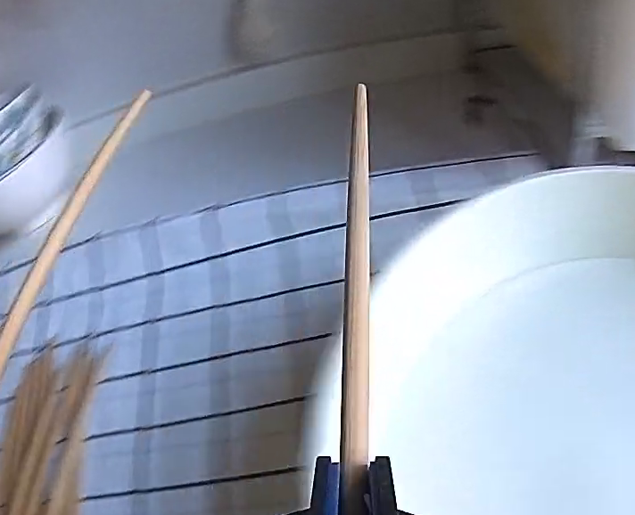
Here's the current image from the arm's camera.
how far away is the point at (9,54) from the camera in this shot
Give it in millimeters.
Roughly 443 mm from the viewpoint.
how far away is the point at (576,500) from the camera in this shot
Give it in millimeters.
Roughly 192 mm from the viewpoint.
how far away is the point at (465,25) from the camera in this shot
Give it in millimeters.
Roughly 478 mm from the viewpoint.
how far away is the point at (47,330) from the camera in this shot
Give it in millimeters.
Roughly 361 mm from the viewpoint.
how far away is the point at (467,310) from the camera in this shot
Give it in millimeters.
Roughly 272 mm from the viewpoint.
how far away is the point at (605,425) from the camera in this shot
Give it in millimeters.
Roughly 213 mm from the viewpoint.
